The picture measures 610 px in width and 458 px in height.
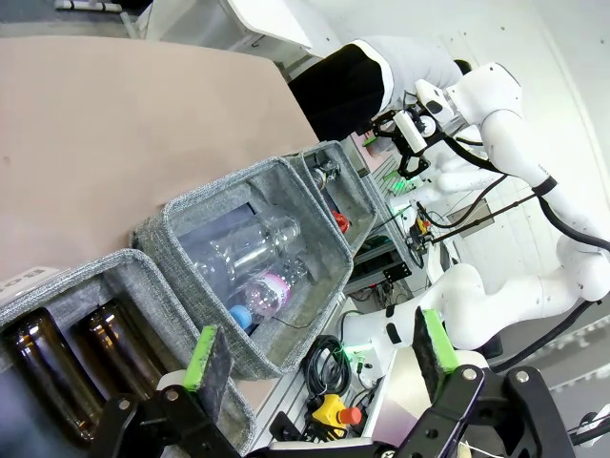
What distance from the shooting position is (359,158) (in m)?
1.809

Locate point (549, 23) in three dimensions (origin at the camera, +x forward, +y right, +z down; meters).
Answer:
(2.134, 2.216, -1.910)

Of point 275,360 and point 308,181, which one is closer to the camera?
point 275,360

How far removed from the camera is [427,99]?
0.572 metres

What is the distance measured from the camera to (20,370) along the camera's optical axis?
0.189 meters

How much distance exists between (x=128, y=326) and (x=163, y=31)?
6.255 feet

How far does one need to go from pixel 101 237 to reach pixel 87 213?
0.032m

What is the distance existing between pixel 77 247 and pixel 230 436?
0.833 ft

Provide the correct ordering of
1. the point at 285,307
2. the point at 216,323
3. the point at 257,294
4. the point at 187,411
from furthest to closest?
the point at 285,307 > the point at 257,294 > the point at 216,323 > the point at 187,411

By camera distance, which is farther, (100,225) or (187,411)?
(100,225)

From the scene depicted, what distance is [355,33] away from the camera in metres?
2.878

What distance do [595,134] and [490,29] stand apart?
4.608 feet

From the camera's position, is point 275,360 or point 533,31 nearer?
point 275,360

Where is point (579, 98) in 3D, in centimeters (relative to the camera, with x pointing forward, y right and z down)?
(228.9, 254.1, -125.1)

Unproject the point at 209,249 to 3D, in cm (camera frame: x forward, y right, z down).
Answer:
(45.9, -13.1, 2.1)

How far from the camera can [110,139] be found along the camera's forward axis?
38.7 cm

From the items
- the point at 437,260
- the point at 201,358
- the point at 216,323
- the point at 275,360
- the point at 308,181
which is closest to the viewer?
the point at 201,358

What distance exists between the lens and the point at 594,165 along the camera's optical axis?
2.450 metres

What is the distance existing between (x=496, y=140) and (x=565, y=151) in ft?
9.691

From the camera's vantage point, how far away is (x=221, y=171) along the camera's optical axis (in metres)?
0.560

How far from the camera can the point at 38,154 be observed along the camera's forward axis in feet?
0.963

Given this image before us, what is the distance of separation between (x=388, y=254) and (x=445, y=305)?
164.6cm

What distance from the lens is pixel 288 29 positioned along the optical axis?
1.309 meters
